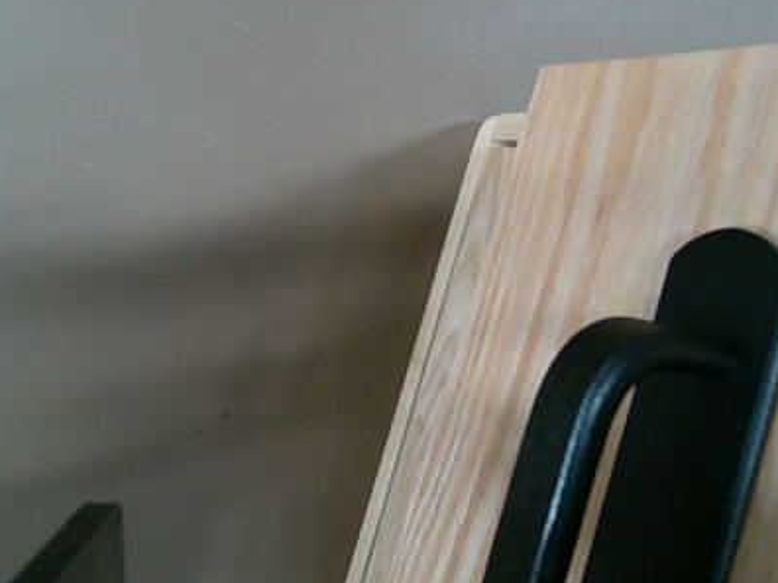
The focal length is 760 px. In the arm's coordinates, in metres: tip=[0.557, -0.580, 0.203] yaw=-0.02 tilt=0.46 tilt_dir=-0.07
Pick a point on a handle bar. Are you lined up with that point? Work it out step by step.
Handle bar: at (549, 540)
Going straight down, the gripper lands at: (167, 282)
Error right in the picture: about 0.022 m
Error up in the picture: about 0.003 m
Picture right, in the arm's axes = (cos(yaw), sin(yaw)) = (cos(-0.02), sin(-0.02)) = (1.000, -0.020)
Picture up, in the arm's axes = (-sin(yaw), cos(yaw)) = (0.020, 1.000)
Move = error right * picture right + error up * picture up = 0.022 * (1.000, -0.020) + 0.003 * (0.020, 1.000) = (0.022, 0.003) m
Goal = tip + move = (0.557, -0.580) + (0.022, 0.003) = (0.579, -0.577) m
Length of the move = sqrt(0.022^2 + 0.003^2) = 0.022 m
Lined up (within 0.02 m)? 0.022 >= 0.02, so no
